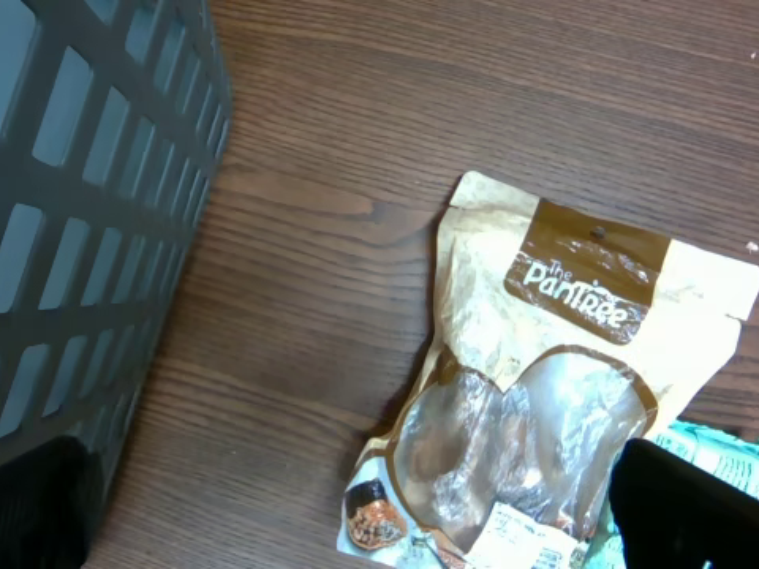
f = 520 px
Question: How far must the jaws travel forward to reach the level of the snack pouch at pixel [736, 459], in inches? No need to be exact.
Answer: 5 inches from the fingertips.

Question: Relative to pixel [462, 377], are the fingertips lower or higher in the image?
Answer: The fingertips are lower in the image.

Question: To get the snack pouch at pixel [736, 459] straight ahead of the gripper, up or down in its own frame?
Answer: Move down.

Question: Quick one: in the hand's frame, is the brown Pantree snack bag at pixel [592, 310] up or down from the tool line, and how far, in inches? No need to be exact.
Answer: You'd move 2 inches down.

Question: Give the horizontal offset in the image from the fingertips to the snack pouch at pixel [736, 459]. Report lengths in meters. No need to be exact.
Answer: Something like 0.21 meters to the right.

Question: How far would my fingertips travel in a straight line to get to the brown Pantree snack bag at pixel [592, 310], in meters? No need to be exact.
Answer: It's 0.21 meters.

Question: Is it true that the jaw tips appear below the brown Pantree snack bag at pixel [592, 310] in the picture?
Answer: Yes.

